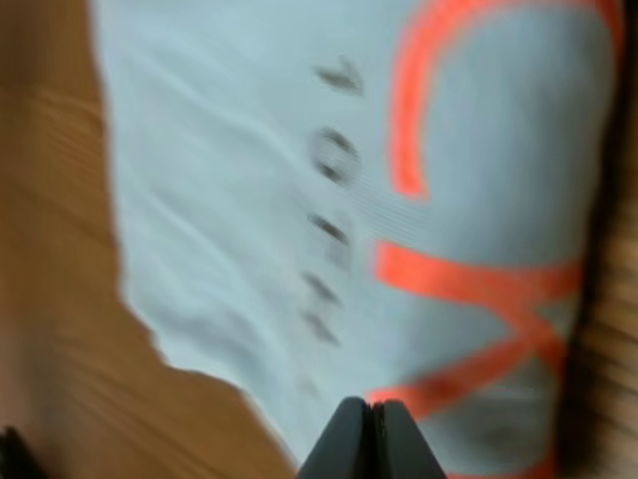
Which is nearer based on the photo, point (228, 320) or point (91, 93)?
point (228, 320)

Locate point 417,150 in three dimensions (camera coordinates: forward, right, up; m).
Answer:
(0.105, 0.019, 0.017)

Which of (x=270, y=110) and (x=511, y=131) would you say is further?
(x=270, y=110)

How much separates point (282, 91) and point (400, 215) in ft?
0.175

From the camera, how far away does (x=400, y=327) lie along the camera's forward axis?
12.0cm

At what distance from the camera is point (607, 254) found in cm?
11.9

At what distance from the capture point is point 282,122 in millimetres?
150

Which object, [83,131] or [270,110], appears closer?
[270,110]

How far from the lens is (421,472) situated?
0.066 meters

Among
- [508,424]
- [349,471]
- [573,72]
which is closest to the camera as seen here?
[349,471]

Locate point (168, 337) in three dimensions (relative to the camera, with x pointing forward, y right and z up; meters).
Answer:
(0.230, -0.059, -0.039)

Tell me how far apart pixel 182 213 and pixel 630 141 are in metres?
0.148

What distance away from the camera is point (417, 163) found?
0.347 feet

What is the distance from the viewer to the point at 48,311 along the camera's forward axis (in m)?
0.438

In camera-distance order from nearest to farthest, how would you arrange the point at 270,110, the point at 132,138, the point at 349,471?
the point at 349,471 → the point at 270,110 → the point at 132,138

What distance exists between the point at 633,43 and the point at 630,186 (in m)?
0.030

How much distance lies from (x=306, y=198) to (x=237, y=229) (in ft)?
0.126

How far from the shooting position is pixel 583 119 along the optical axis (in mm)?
94

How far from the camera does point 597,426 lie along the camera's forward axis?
12.9 cm

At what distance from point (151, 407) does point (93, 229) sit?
0.109 meters

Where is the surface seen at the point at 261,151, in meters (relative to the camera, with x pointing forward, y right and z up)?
(0.162, -0.016, 0.025)

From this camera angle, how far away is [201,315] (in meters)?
0.211

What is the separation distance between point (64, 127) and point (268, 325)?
0.232 meters
